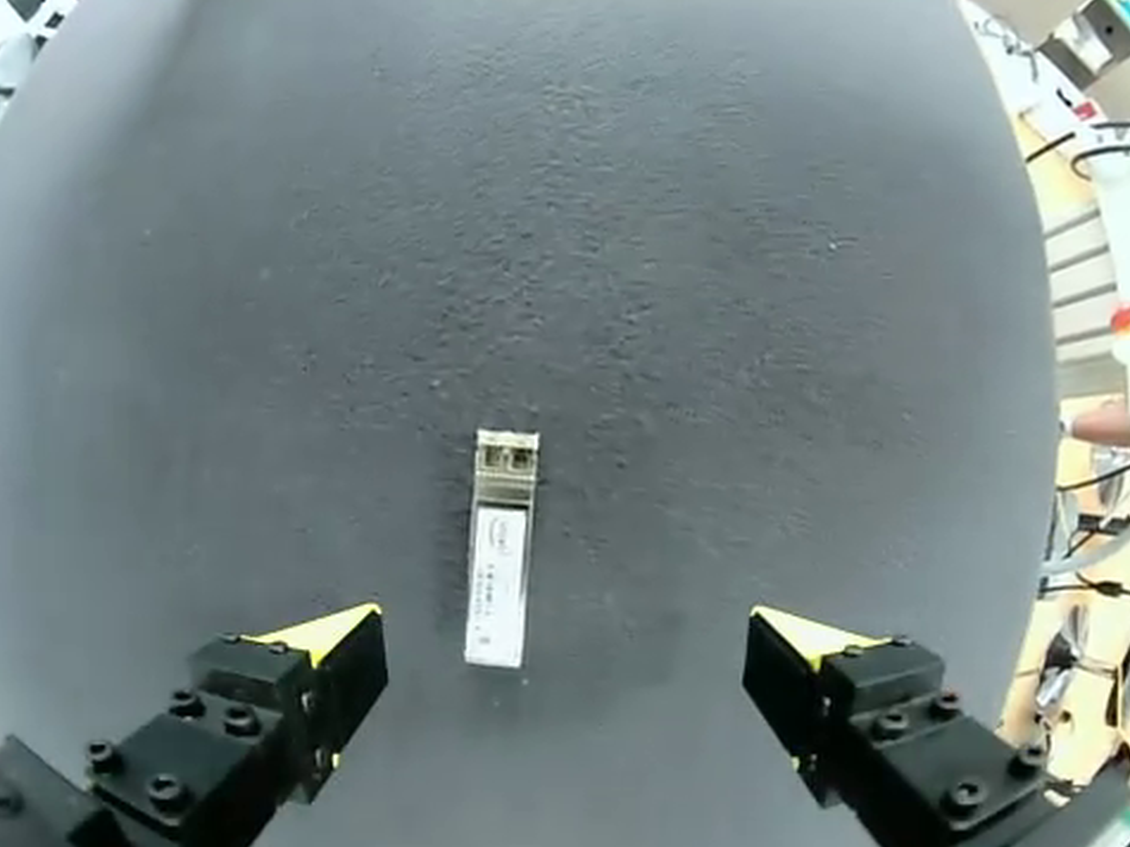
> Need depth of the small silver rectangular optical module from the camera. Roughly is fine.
4 inches
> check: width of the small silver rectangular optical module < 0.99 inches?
yes
